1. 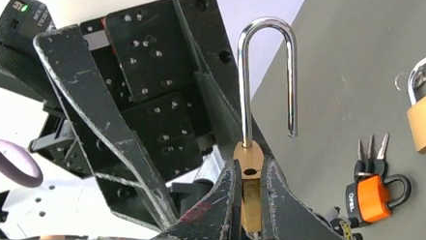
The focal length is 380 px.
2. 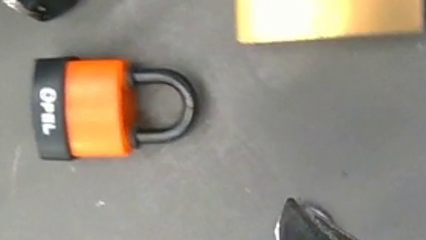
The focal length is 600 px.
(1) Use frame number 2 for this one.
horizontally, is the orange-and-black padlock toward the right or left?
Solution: left
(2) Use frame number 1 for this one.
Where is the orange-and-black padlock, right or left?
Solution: right
